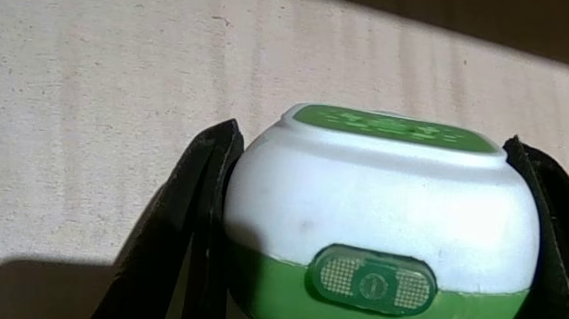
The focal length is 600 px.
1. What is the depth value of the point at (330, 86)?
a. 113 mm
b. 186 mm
b
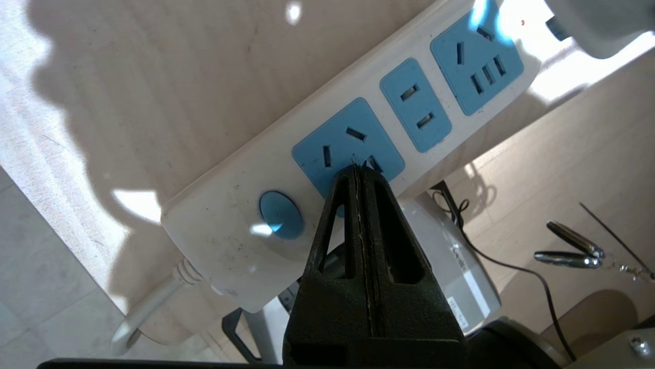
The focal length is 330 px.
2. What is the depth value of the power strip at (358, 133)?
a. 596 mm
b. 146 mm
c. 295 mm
b
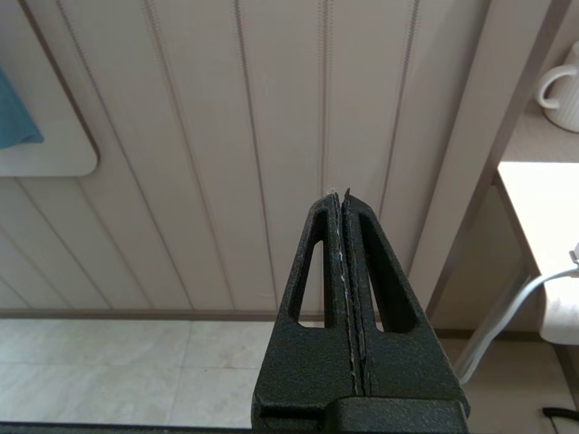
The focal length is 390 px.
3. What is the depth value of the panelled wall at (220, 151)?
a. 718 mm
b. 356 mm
a
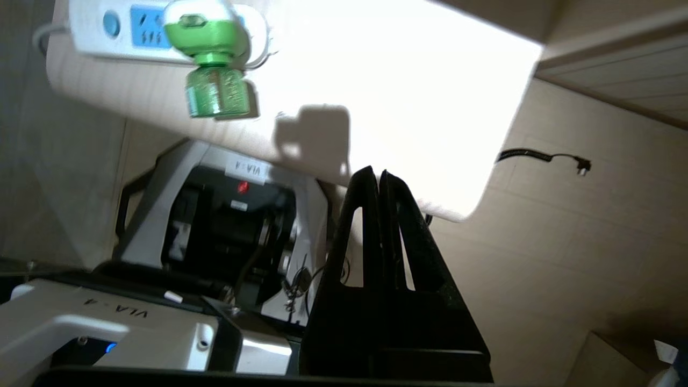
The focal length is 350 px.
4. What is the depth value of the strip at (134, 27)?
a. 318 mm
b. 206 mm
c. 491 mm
a
